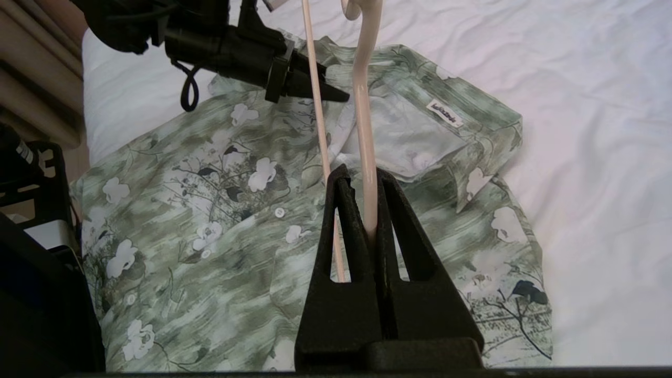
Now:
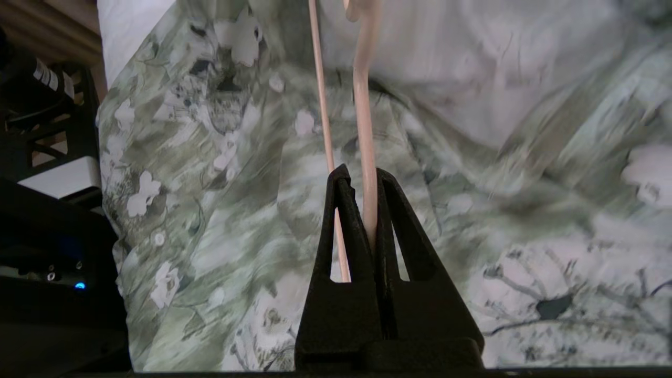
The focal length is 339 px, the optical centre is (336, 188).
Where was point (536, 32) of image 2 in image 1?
[409, 137]
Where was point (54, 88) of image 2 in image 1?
[29, 162]
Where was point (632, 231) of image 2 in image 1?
[460, 229]
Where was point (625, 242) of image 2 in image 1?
[457, 235]
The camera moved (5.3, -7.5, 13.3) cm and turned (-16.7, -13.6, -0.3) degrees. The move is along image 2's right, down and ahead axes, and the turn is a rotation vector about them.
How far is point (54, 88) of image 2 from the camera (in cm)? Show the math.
Same point in image 1: (29, 162)
Lens distortion: small
Without the rotation = (29, 162) rotated by (16.7, 13.6, 0.3) degrees = (139, 69)
Parallax in x = 139 − 54 = 85 px
Pixels from centre = 139 − 336 = -197 px
Depth = (focal length × move right − pixels from centre × move ahead) ÷ parallax = (339 × 5.3 − (-197) × 13.3) ÷ 85 = (1796.7 − (-2620.1)) ÷ 85 = 4416.8 ÷ 85 = 52.0 cm
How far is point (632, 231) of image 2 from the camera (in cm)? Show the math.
Same point in image 1: (460, 229)
Lens distortion: small
Without the rotation = (460, 229) rotated by (16.7, 13.6, 0.3) degrees = (564, 129)
Parallax in y = 129 − 231 = -102 px
Pixels from centre = 129 − 188 = -59 px
Depth = (focal length × move down − pixels from centre × move ahead) ÷ parallax = (339 × (-7.5) − (-59) × 13.3) ÷ (-102) = (-2542.5 − (-784.7)) ÷ (-102) = -1757.8 ÷ (-102) = 17.2 cm
